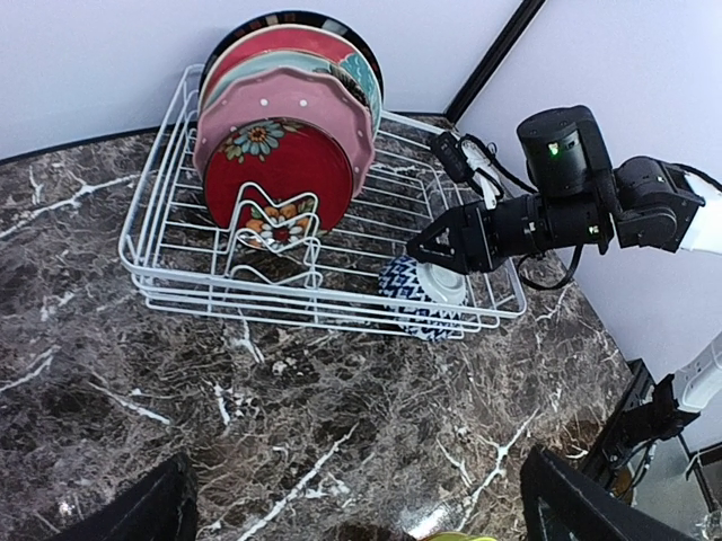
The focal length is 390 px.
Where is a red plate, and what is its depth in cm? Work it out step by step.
Pixel: (284, 154)
Endpoints: (210, 161), (350, 199)
Size in the image = √((350 − 210)² + (199 − 161)²) = 145 px
Real size ≈ 15.3 cm
Distance from the camera = focal length × real size / size in the image = 390 × 15.3 / 145 = 41.2 cm
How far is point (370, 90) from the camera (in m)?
0.408
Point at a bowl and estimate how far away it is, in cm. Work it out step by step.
Pixel: (407, 278)
Endpoints: (379, 285), (458, 312)
Size in the image = √((458 − 379)² + (312 − 285)²) = 83 px
Real size ≈ 9.3 cm
Distance from the camera = focal length × real size / size in the image = 390 × 9.3 / 83 = 43.7 cm
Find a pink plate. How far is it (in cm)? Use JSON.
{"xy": [287, 92], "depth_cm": 36.4}
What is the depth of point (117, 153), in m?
0.433
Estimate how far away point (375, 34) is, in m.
0.573
